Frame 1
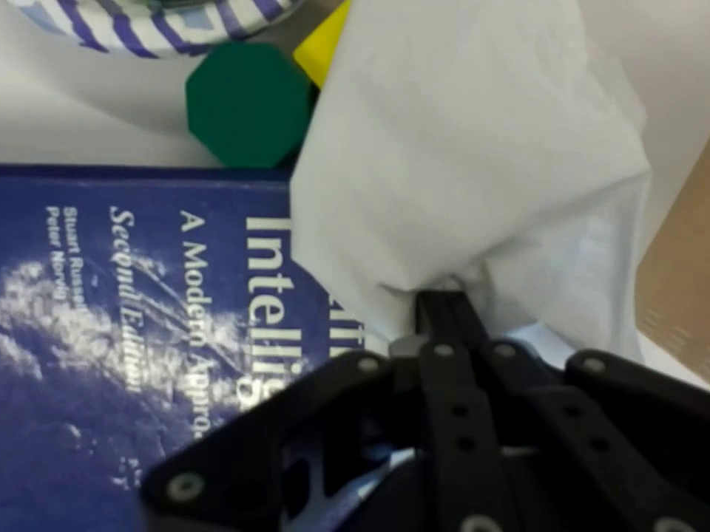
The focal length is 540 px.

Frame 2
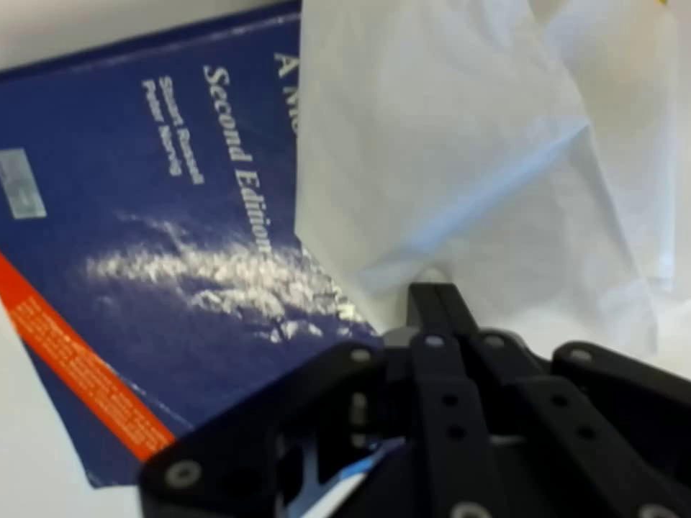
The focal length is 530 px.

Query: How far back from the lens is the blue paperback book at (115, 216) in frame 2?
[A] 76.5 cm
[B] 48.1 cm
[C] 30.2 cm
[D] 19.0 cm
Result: D
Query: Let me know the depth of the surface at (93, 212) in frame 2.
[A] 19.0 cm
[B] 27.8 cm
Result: A
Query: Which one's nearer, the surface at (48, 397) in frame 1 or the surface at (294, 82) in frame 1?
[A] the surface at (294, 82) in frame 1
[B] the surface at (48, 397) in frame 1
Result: A
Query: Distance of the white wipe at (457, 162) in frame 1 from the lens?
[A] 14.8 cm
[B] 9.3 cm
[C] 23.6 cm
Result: A
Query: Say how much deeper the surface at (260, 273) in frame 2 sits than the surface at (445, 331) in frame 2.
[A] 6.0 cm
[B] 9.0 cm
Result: A
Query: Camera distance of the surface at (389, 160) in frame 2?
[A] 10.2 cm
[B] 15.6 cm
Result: B
